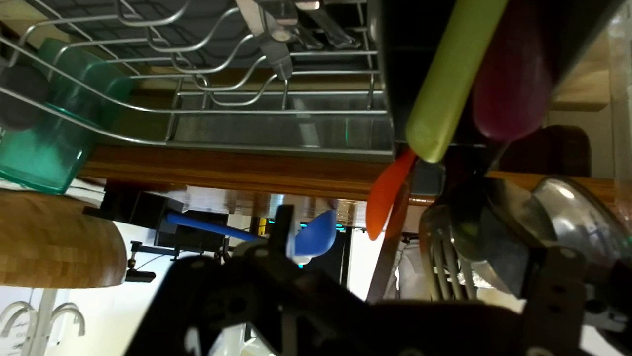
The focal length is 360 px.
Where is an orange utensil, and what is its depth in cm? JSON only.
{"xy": [387, 193], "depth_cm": 20.0}
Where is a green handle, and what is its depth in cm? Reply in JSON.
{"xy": [454, 84], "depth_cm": 11.2}
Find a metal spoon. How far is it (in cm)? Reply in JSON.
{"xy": [574, 207], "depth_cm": 14.0}
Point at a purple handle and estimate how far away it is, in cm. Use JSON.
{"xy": [513, 84], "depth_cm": 10.6}
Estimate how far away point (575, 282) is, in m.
0.094
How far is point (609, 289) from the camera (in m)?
0.111
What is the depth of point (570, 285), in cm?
9.2
